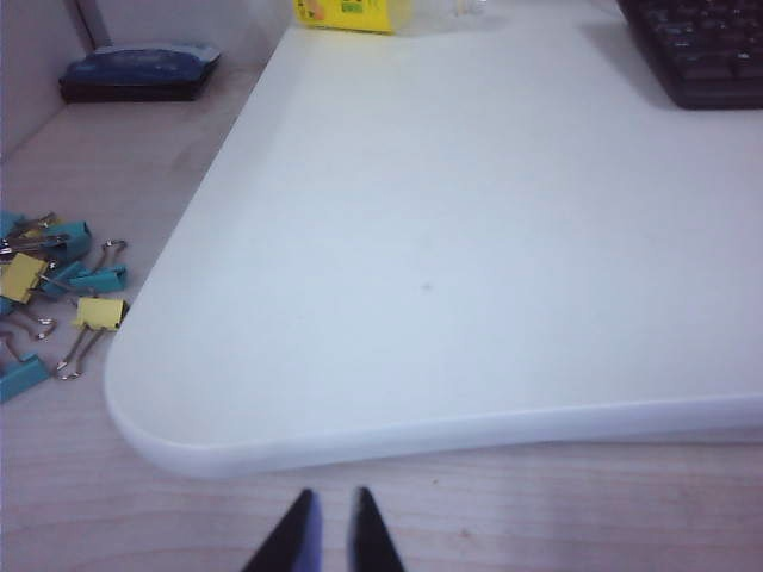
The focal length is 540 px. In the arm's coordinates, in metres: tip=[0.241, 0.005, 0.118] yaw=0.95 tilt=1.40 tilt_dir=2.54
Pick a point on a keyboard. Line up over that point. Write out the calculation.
Keyboard: at (700, 47)
Where the gripper would land: below the picture
Error right in the picture ≈ 0.187 m
Error up in the picture ≈ 0.295 m
Picture right, in the arm's axes = (cos(yaw), sin(yaw)) = (cos(0.95), sin(0.95)) = (0.582, 0.813)
Picture up, in the arm's axes = (-sin(yaw), cos(yaw)) = (-0.813, 0.582)
Move = error right × picture right + error up × picture up = 0.187 × (0.582, 0.813) + 0.295 × (-0.813, 0.582) = (-0.131, 0.324) m
New position = tip + move = (0.241, 0.005) + (-0.131, 0.324) = (0.110, 0.329) m
Length of the move = √((-0.131)² + 0.324²) = 0.349 m
Lined up before the move (within 0.02 m)? 0.349 ≥ 0.02, so no
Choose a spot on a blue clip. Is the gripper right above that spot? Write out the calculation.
Blue clip: at (75, 247)
Where the gripper would land: below the picture
Error right in the picture ≈ -0.191 m
Error up in the picture ≈ 0.220 m
Picture right, in the arm's axes = (cos(yaw), sin(yaw)) = (cos(0.95), sin(0.95)) = (0.582, 0.813)
Picture up, in the arm's axes = (-sin(yaw), cos(yaw)) = (-0.813, 0.582)
Move = error right × picture right + error up × picture up = -0.191 × (0.582, 0.813) + 0.220 × (-0.813, 0.582) = (-0.290, -0.027) m
New position = tip + move = (0.241, 0.005) + (-0.290, -0.027) = (-0.049, -0.022) m
Length of the move = √((-0.290)² + (-0.027)²) = 0.291 m
Lined up (within 0.02 m)? 0.291 ≥ 0.02, so no
